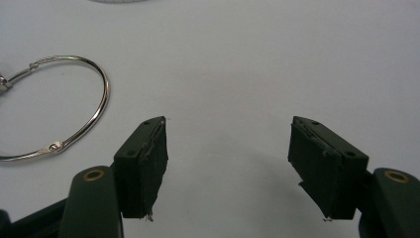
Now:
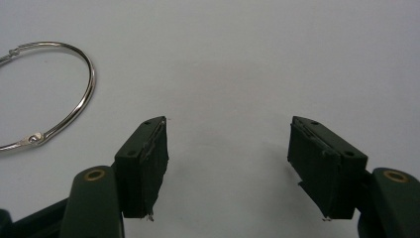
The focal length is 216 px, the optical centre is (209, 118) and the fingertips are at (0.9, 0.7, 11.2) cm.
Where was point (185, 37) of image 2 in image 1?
[193, 49]
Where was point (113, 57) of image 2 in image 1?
[125, 69]
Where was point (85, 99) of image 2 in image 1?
[100, 110]
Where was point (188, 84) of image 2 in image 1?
[196, 94]
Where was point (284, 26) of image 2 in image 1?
[288, 39]
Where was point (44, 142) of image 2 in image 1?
[62, 150]
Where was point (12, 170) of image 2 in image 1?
[34, 176]
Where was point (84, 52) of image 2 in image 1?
[98, 65]
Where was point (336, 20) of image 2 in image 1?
[337, 33]
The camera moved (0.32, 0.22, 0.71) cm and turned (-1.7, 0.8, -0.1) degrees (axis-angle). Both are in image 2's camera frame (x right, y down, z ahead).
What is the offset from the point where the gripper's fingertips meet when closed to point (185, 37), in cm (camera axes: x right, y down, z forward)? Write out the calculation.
Match in image 1: (193, 49)
Lens distortion: small
Corrected for the turn = (193, 49) rotated by (1.7, -0.8, 0.1) degrees = (190, 42)
Shift in x = 190 − 185 = 5 px, too small to triangulate
Depth by eye ≈ 16.5 cm
Right of the camera = (x − centre x) × depth / focal length = (185 − 209) × 16.5 / 216 = -1.8 cm
Down from the camera = (y − centre y) × depth / focal length = (37 − 118) × 16.5 / 216 = -6.2 cm
Offset = (right, down, depth) − fingertips = (-1.8, -6.2, 16.5) − (0.9, 0.7, 11.2) = (-2.7, -6.9, 5.3) cm
Would closing now pinch that exact spot? no
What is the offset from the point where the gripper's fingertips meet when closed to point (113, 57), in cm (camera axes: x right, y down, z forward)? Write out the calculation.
Match in image 1: (125, 69)
Lens distortion: small
Corrected for the turn = (125, 69) rotated by (1.7, -0.8, 0.1) degrees = (121, 62)
Shift in x = 121 − 113 = 8 px, too small to triangulate
Depth by eye ≈ 15.7 cm
Right of the camera = (x − centre x) × depth / focal length = (113 − 209) × 15.7 / 216 = -7.0 cm
Down from the camera = (y − centre y) × depth / focal length = (57 − 118) × 15.7 / 216 = -4.4 cm
Offset = (right, down, depth) − fingertips = (-7.0, -4.4, 15.7) − (0.9, 0.7, 11.2) = (-7.9, -5.1, 4.5) cm
Would closing now pinch that exact spot? no
